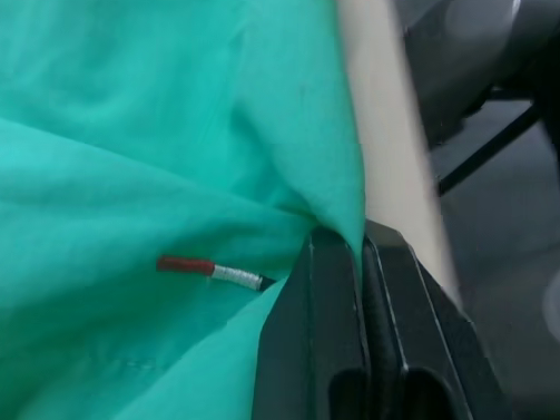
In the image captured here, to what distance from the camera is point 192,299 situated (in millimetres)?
96

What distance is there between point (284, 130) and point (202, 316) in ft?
0.143

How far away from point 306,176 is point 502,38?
0.264m

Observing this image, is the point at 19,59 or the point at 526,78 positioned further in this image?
the point at 526,78

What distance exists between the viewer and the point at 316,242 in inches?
3.07

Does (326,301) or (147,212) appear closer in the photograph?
(326,301)

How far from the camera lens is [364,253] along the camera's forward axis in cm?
7.6

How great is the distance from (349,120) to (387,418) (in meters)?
0.060

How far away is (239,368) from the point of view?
0.071 metres

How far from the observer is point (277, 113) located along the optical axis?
9.5 cm

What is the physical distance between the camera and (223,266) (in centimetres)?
9.6

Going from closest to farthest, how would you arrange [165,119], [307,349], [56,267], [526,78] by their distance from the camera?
1. [307,349]
2. [56,267]
3. [165,119]
4. [526,78]

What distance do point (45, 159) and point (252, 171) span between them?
4.4 cm

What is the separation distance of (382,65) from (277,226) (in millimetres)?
64

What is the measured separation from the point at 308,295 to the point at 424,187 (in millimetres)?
62

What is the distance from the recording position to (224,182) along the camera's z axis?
0.104 meters

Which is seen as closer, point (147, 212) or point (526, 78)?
point (147, 212)

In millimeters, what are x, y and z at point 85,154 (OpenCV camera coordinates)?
(-42, -12, 96)

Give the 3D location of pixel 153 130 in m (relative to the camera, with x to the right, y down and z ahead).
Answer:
(-0.034, -0.021, 0.118)

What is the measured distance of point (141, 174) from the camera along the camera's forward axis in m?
0.095

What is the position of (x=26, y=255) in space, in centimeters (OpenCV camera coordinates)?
(-5.0, 0.9, 8.7)

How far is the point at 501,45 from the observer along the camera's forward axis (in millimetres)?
285

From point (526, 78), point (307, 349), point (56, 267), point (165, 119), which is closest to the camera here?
point (307, 349)
